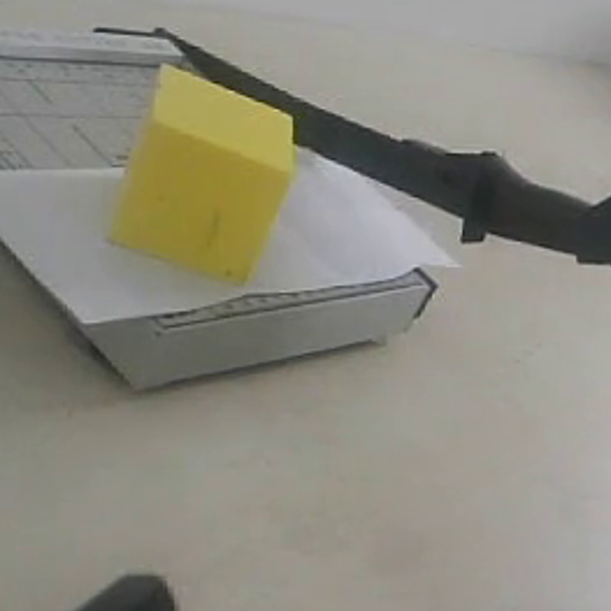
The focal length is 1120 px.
Could you tell me the width of the bright yellow matte cube? (in cm)
6.1 cm
The bright yellow matte cube — depth? (in cm)
45.7 cm
How far is the paper from me, looking through this camera? (in cm)
56.8 cm
